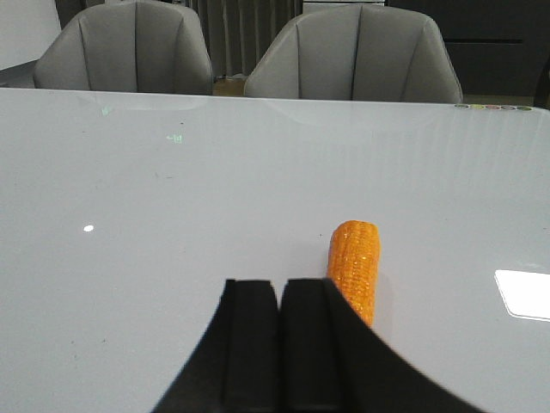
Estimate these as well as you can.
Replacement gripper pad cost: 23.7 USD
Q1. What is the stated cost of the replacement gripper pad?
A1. 23.7 USD

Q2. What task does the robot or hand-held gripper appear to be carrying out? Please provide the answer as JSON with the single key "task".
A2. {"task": "approaching an item on the table, possibly to pick it up"}

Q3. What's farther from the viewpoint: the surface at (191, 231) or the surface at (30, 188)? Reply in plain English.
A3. The surface at (30, 188), I'd say.

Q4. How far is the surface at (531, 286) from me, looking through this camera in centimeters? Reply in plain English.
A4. It's about 36.9 cm away.

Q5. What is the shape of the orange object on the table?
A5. Elongated and roughly cylindrical

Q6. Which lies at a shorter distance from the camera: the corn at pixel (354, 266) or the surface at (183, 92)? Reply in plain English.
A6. The corn at pixel (354, 266) sits closer.

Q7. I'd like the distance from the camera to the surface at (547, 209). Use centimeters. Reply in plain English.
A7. The camera is 48.2 cm from the surface at (547, 209).

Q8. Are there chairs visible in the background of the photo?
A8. Yes, chairs are visible in the background.

